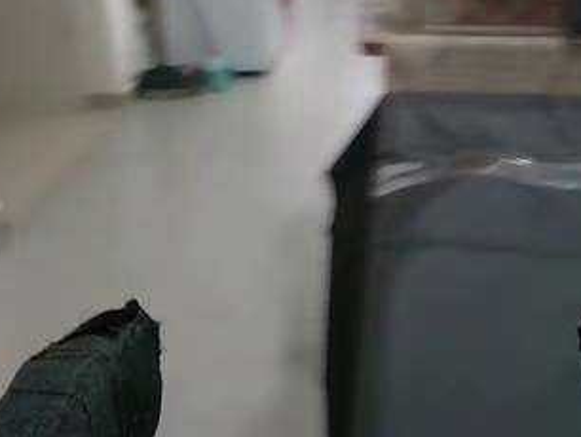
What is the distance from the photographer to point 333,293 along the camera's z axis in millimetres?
827

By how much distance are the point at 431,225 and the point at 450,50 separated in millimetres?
612

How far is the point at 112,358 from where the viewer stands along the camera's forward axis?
88 millimetres

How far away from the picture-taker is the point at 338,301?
0.819 metres

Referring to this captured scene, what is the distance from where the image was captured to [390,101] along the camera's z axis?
2.235 feet

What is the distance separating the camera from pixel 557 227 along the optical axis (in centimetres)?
42.7

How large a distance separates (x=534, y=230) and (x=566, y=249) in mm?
27

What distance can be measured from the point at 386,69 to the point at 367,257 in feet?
2.094

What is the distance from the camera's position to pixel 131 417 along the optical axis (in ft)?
0.304

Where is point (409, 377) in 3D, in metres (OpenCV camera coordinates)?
(0.047, 0.063, 0.298)

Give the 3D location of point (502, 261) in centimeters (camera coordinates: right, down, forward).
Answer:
(10.9, 2.2, 39.0)

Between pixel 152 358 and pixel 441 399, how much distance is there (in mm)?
202

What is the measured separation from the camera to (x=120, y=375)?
0.089 meters

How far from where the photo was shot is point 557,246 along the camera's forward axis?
0.404 m

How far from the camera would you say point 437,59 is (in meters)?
0.994

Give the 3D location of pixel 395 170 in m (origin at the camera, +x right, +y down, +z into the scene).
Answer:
(0.071, -0.032, 0.513)
